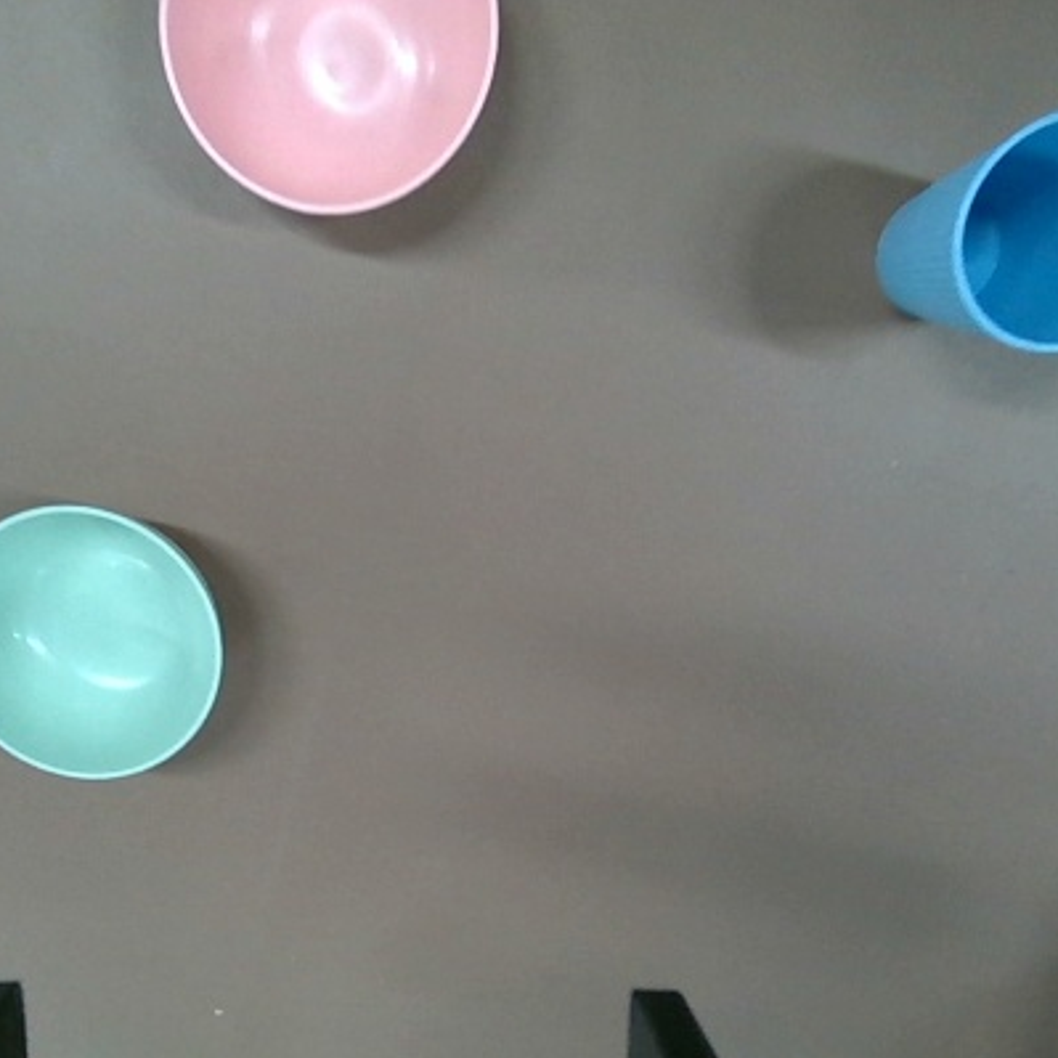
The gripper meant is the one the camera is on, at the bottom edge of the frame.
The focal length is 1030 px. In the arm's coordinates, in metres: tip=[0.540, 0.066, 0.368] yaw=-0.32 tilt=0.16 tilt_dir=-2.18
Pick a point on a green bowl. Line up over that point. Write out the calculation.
Green bowl: at (75, 619)
Going straight down, the gripper lands at: (408, 564)
Gap right in the image ~ -0.173 m
Gap up in the image ~ -0.028 m
Image right, in the arm's axes = (cos(yaw), sin(yaw)) = (cos(-0.32), sin(-0.32)) = (0.949, -0.315)
Image up, in the arm's axes = (-sin(yaw), cos(yaw)) = (0.315, 0.949)
Move = gap right * image right + gap up * image up = -0.173 * (0.949, -0.315) + (-0.028) * (0.315, 0.949) = (-0.173, 0.028) m
New position = tip + move = (0.540, 0.066) + (-0.173, 0.028) = (0.367, 0.094) m
Length of the move = sqrt((-0.173)**2 + 0.028**2) = 0.175 m
Lined up before moving (within 0.02 m)? 0.175 >= 0.02, so no
